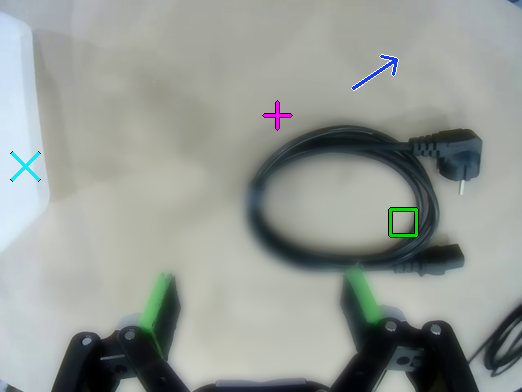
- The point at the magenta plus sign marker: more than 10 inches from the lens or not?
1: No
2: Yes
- 1
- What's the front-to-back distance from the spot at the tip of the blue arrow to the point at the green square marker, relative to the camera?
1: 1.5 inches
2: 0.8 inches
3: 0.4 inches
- 1
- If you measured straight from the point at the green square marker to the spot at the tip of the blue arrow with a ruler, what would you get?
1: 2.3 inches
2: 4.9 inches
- 2
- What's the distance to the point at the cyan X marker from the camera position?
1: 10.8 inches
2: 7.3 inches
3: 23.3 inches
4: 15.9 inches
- 2
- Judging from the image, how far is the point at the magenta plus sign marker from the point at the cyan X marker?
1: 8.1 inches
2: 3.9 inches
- 1
